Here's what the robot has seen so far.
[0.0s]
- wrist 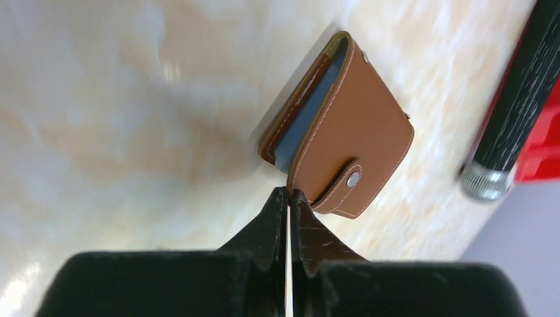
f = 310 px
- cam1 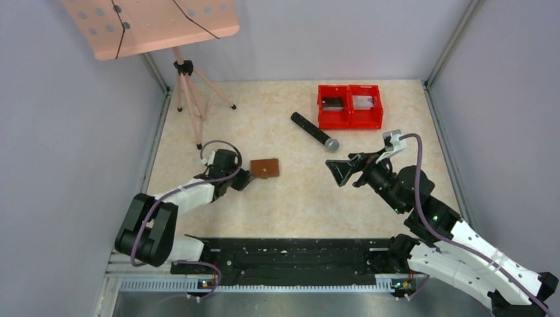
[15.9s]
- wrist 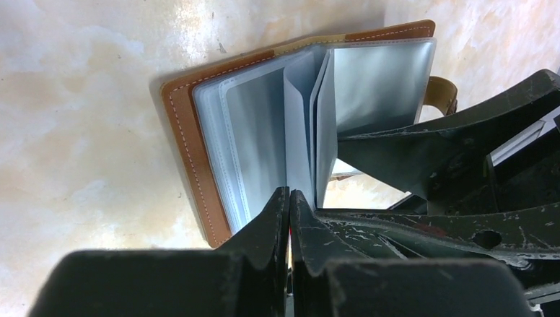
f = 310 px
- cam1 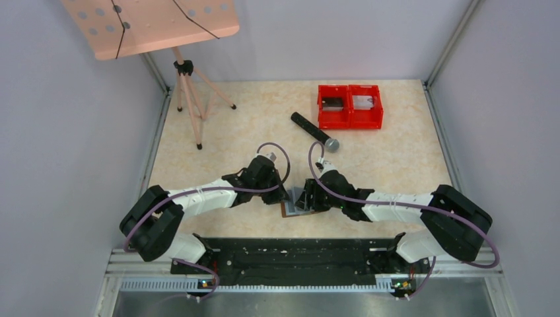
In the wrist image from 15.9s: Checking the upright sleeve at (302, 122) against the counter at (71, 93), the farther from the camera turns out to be the upright sleeve.
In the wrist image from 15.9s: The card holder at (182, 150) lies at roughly 14.8 centimetres from the camera.
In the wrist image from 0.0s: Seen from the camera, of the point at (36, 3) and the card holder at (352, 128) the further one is the card holder at (352, 128).
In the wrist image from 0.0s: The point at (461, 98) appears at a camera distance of 27.2 centimetres.
